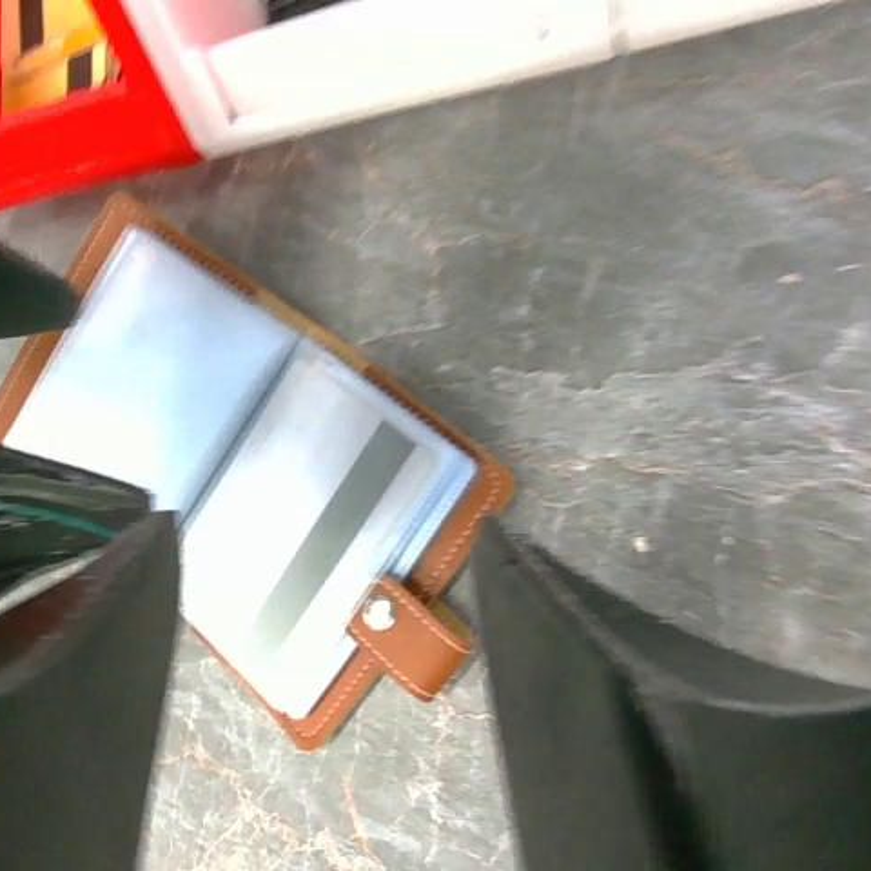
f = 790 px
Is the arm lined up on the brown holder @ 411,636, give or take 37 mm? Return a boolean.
False
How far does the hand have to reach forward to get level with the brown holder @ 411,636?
13 mm
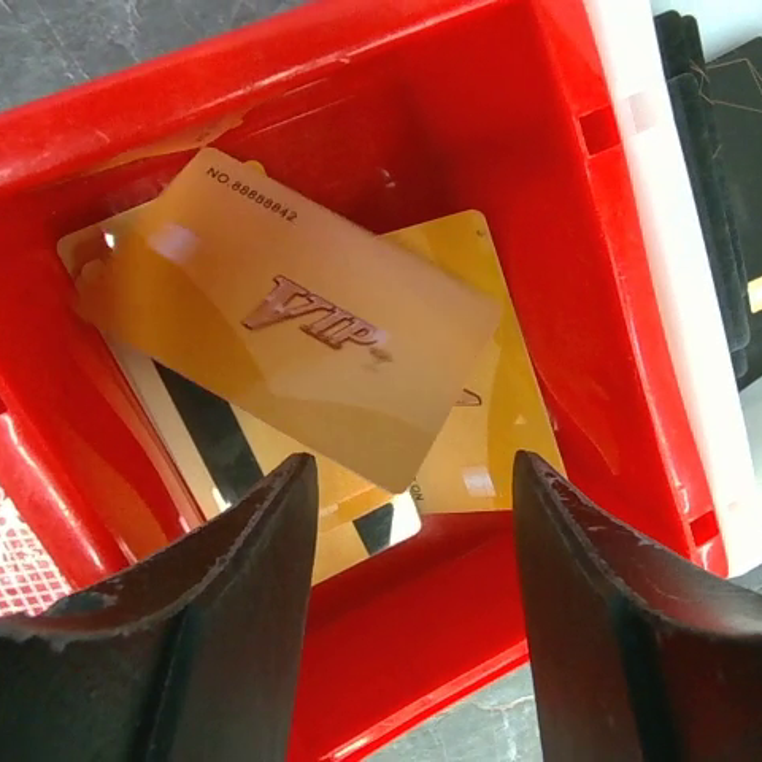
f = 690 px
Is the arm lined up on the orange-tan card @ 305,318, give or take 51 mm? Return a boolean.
True
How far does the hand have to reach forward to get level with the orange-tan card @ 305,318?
34 mm
